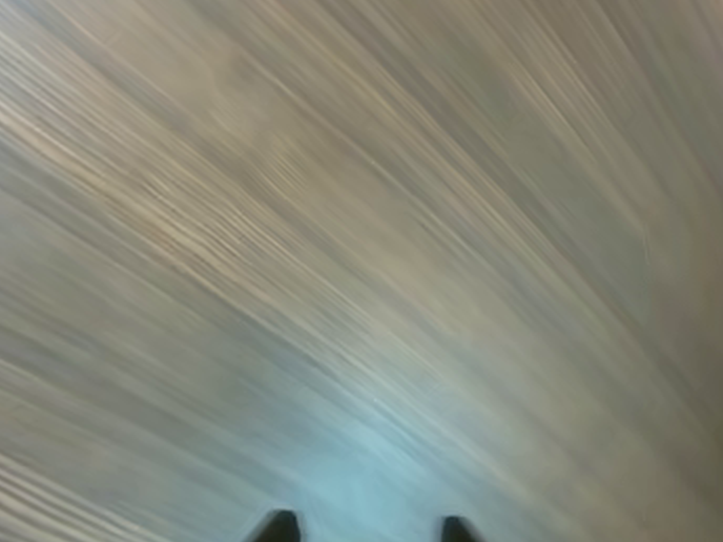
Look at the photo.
(1) Is the surface at (112,99) in excess of 55 centimetres from the lens? Write 1 for yes and 0 for no.
Solution: 0
(2) Depth to the surface at (70,272), please. Round it.
Solution: 32 centimetres
(3) The surface at (137,57) from the surface at (112,99), distance? Round it.
Solution: 2 centimetres
(4) Would the surface at (207,185) be more than 73 centimetres from the camera in this shot? Write 1 for yes and 0 for no.
Solution: 0
(5) Under 20 centimetres from the camera, the surface at (385,59)? Write 1 for yes and 0 for no.
Solution: 0
(6) quick check: the surface at (539,356) or the surface at (137,57) closer to cam?
Solution: The surface at (137,57)
(7) Guess how far the surface at (558,148) is from the lens. Round it.
Solution: 45 centimetres
